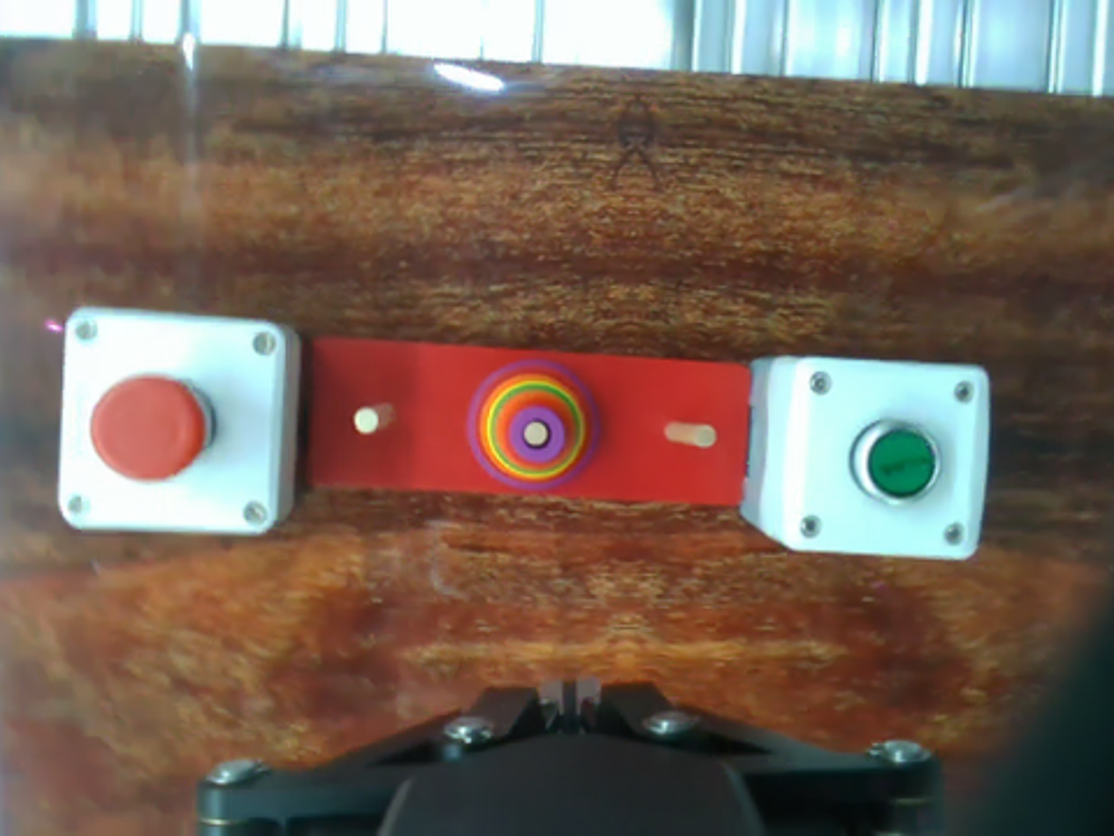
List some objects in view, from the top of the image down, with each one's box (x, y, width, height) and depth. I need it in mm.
1. red peg board: [306, 339, 444, 167], 422 mm
2. colorful stacking ring: [469, 362, 130, 128], 366 mm

